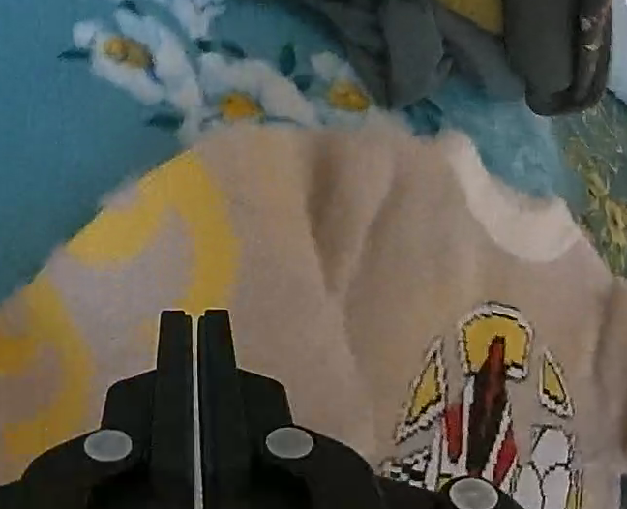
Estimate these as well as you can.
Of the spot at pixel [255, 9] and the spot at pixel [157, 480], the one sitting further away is the spot at pixel [255, 9].
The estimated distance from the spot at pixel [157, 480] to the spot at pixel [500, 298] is 27.9 centimetres.
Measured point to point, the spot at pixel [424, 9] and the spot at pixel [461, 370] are 19.9 centimetres apart.
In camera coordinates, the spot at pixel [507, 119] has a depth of 41.9 centimetres.
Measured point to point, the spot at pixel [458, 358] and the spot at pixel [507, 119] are 20.5 centimetres apart.
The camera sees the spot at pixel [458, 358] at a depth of 29.7 centimetres.
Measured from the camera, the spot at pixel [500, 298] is 32.4 centimetres away.
